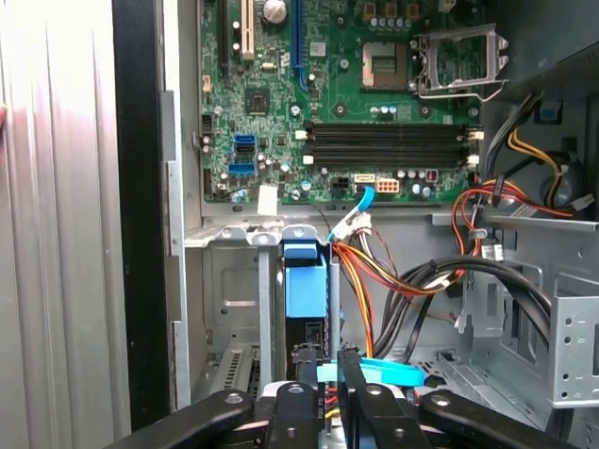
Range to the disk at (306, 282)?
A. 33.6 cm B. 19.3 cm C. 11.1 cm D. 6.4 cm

B.

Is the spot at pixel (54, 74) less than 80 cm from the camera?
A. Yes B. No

A.

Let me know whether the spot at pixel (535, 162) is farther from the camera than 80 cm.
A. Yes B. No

B.

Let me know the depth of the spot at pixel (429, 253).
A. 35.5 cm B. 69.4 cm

A.

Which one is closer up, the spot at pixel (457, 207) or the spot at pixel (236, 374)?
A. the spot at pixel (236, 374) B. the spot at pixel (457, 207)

A.

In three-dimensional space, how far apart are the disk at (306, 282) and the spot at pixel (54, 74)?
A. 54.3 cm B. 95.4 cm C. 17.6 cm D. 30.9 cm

D.

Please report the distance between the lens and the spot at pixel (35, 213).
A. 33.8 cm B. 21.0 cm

A.

